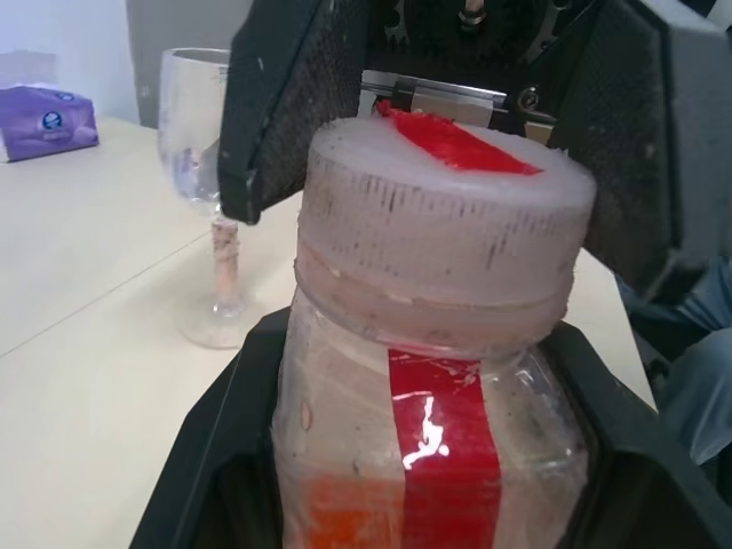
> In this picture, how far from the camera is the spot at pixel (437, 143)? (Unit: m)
About 0.061 m.
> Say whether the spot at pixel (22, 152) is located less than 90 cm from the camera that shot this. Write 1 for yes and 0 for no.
1
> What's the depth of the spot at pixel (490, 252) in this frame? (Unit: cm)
About 5.4 cm.
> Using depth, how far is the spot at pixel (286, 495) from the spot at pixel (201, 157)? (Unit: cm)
About 21.0 cm.
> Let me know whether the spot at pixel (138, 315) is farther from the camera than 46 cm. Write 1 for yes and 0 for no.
0
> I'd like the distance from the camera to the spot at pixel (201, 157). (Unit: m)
About 0.234 m.
